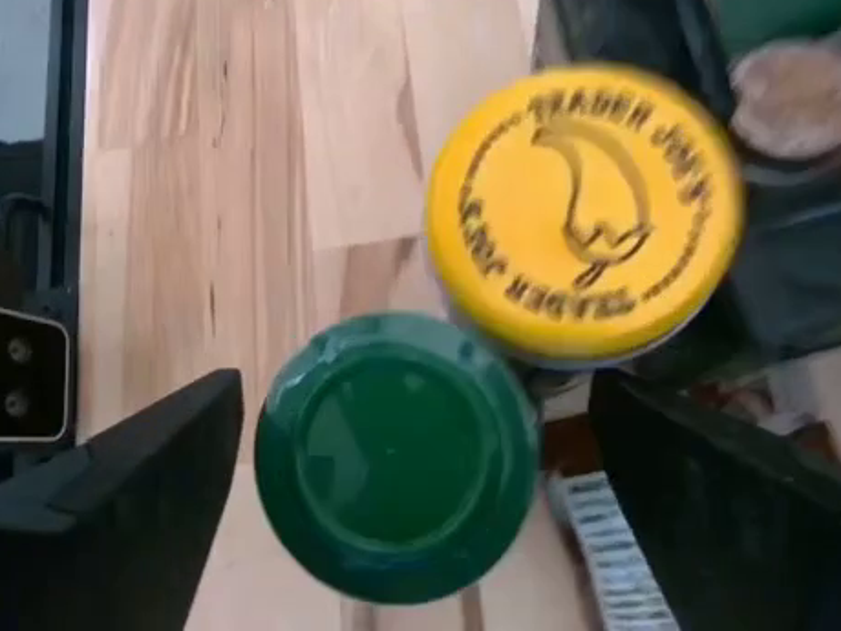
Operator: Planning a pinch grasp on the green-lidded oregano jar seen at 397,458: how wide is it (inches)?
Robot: 1.7
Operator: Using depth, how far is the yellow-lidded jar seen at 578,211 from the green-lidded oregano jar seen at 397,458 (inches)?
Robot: 1.9
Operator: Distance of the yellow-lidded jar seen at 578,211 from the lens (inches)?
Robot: 3.7
